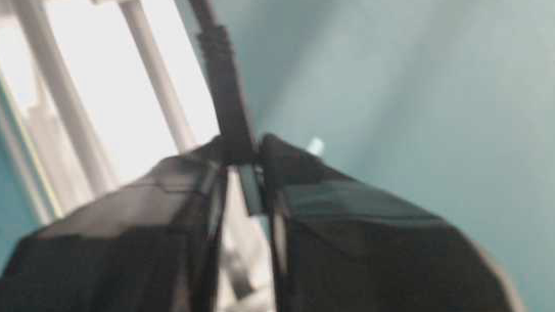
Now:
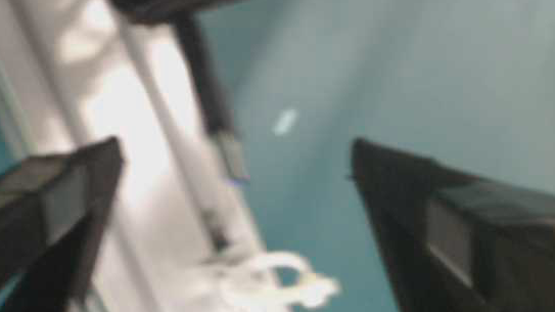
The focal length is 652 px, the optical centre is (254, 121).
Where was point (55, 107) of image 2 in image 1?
[70, 140]
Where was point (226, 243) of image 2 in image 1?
[248, 290]
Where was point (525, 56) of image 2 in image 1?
out of view
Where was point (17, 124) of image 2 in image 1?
[28, 156]
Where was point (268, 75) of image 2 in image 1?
[297, 100]
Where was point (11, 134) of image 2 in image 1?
[21, 165]
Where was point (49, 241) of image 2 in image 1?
on the gripper
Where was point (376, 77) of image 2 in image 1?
[410, 104]
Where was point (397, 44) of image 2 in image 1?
[432, 69]
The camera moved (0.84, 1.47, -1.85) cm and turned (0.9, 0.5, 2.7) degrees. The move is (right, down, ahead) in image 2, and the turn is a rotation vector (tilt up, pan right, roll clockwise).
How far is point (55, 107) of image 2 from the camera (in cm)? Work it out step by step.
Match in image 1: (70, 140)
Lens distortion: small
Without the rotation = (70, 140) rotated by (-0.9, -0.5, -2.7) degrees = (65, 159)
Parallax in y = 159 − 107 = 52 px
Pixels from centre = 159 − 121 = 38 px
Depth = (focal length × move down − pixels from centre × move ahead) / parallax = (652 × 1.47 − 38 × (-1.85)) / 52 = (958.44 − (-70.3)) / 52 = 1028.74 / 52 = 19.8 cm
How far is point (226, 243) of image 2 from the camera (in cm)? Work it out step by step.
Match in image 1: (248, 290)
Lens distortion: small
Without the rotation = (248, 290) rotated by (-0.9, -0.5, -2.7) degrees = (251, 301)
Parallax in y = 301 − 243 = 58 px
Pixels from centre = 301 − 121 = 180 px
Depth = (focal length × move down − pixels from centre × move ahead) / parallax = (652 × 1.47 − 180 × (-1.85)) / 58 = (958.44 − (-333)) / 58 = 1291.44 / 58 = 22.3 cm
